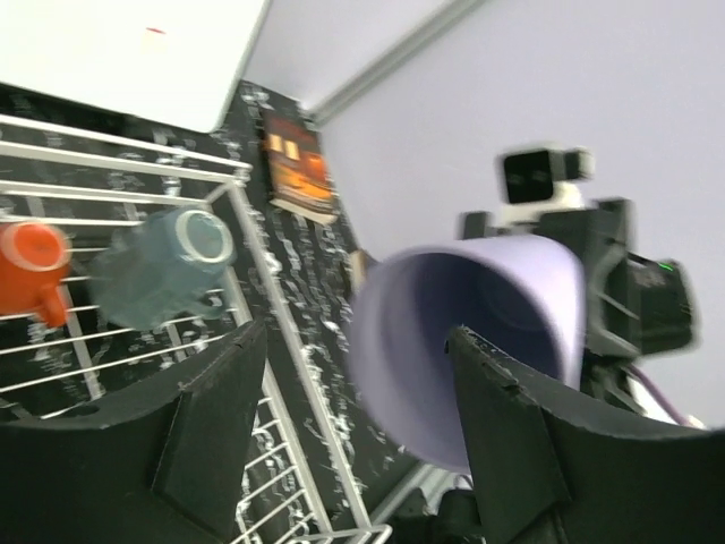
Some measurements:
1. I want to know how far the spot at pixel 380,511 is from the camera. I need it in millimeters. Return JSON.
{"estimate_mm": 617}
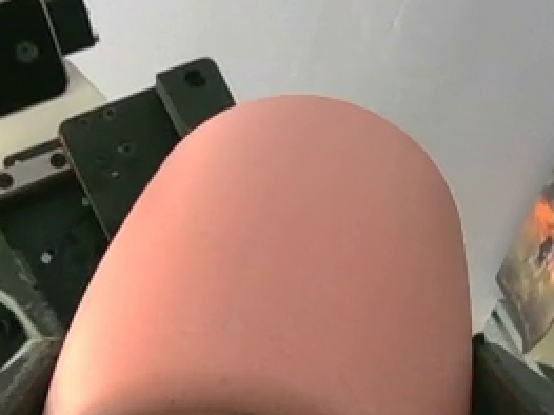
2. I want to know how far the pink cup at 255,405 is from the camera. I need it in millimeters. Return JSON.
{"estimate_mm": 99}
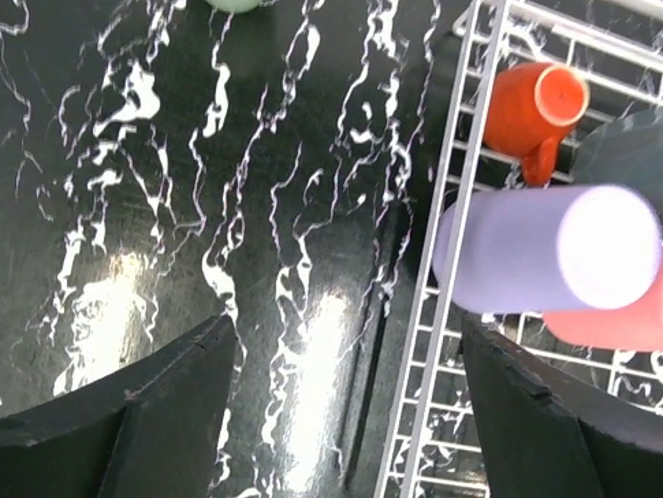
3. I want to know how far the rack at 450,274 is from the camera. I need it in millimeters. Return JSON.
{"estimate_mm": 309}
